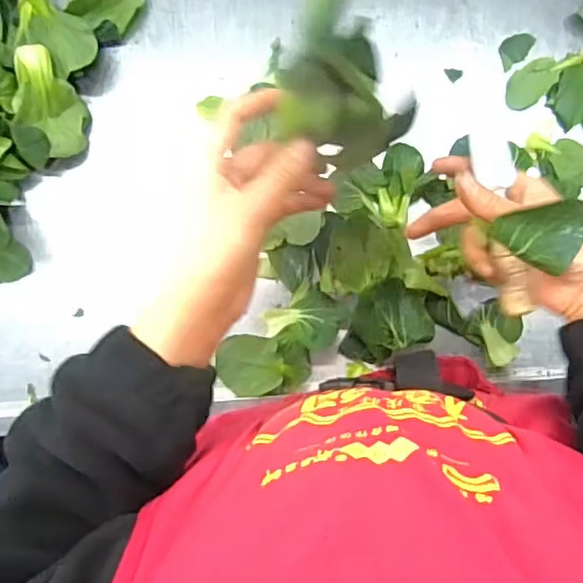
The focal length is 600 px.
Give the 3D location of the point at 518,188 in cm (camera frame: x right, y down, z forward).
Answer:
(17.0, -7.7, 42.7)

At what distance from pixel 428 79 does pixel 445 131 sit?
0.058 meters

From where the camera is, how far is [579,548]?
0.226 metres

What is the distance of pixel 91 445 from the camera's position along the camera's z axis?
347 mm

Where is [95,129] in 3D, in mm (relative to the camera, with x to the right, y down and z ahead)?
(-186, -161, 629)

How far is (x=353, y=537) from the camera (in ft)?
0.725

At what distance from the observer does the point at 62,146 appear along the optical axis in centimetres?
60.2

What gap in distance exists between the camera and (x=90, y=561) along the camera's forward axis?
294 millimetres

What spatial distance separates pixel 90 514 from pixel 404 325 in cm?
30.0

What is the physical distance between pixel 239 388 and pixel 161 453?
22.7cm

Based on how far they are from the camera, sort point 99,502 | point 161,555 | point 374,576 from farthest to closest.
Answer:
point 99,502 → point 161,555 → point 374,576

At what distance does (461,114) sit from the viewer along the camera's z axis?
0.586 meters

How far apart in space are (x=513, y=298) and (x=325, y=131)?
0.618 ft

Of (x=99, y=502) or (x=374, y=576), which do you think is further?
(x=99, y=502)

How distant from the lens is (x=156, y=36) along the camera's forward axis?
62.8 cm

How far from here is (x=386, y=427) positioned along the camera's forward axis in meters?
0.292

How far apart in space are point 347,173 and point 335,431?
1.082 feet

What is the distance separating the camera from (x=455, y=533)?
22.2 centimetres

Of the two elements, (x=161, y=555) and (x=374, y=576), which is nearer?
(x=374, y=576)

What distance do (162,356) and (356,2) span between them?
428 millimetres

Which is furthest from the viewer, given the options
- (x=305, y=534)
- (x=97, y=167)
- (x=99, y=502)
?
(x=97, y=167)

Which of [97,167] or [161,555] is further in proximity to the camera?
[97,167]

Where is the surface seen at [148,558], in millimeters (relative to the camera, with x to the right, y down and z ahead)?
(-57, 111, 264)
